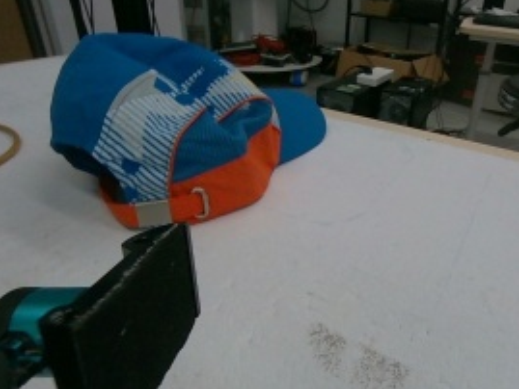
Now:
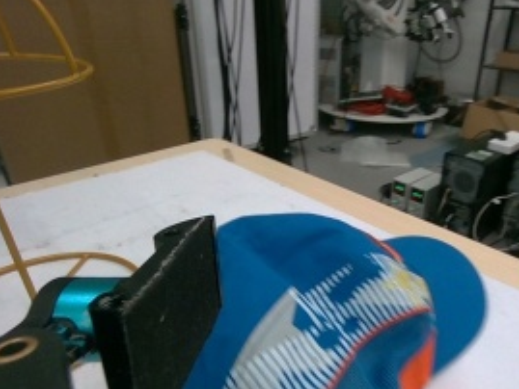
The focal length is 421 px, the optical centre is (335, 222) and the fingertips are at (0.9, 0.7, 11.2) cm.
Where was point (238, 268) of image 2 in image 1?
[105, 56]
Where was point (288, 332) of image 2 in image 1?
[151, 91]
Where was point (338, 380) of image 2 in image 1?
[193, 120]
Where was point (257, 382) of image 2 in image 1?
[128, 117]
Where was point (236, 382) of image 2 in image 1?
[111, 120]
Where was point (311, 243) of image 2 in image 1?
[169, 54]
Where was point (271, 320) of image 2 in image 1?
[136, 83]
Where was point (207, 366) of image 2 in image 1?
[86, 116]
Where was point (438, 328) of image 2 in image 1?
[283, 131]
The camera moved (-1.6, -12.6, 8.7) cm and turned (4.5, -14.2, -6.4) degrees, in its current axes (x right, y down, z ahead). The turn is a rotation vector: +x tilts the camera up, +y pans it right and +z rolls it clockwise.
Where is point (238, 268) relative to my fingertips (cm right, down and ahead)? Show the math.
Same point in image 1: (105, 56)
Lens distortion: small
With the camera's turn undone = (105, 56) rotated by (-4.5, 14.2, 6.4) degrees = (246, 90)
Disparity in y = 90 − 268 = -178 px
Pixels from centre = 90 − 222 = -132 px
Depth = (focal length × move down − pixels from centre × move ahead) / disparity = (421 × (-12.6) − (-132) × 8.7) / (-178) = (-5304.6 − (-1148.4)) / (-178) = -4156.2 / (-178) = 23.3 cm
Right of the camera = (x − centre x) × depth / focal length = (238 − 335) × 23.3 / 421 = -5.4 cm
Down from the camera = (y − centre y) × depth / focal length = (268 − 222) × 23.3 / 421 = 2.5 cm
Offset = (right, down, depth) − fingertips = (-5.4, 2.5, 23.3) − (0.9, 0.7, 11.2) = (-6.3, 1.8, 12.1) cm
Would the fingertips close on that exact spot? no
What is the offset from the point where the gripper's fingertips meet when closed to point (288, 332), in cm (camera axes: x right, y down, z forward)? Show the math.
Same point in image 1: (151, 91)
Lens distortion: small
With the camera's turn undone = (151, 91) rotated by (-4.5, 14.2, 6.4) degrees = (280, 122)
Disparity in y = 122 − 332 = -210 px
Pixels from centre = 122 − 222 = -100 px
Depth = (focal length × move down − pixels from centre × move ahead) / disparity = (421 × (-12.6) − (-100) × 8.7) / (-210) = (-5304.6 − (-870)) / (-210) = -4434.6 / (-210) = 21.1 cm
Right of the camera = (x − centre x) × depth / focal length = (288 − 335) × 21.1 / 421 = -2.4 cm
Down from the camera = (y − centre y) × depth / focal length = (332 − 222) × 21.1 / 421 = 5.5 cm
Offset = (right, down, depth) − fingertips = (-2.4, 5.5, 21.1) − (0.9, 0.7, 11.2) = (-3.3, 4.8, 9.9) cm
Would the fingertips close on that exact spot? no
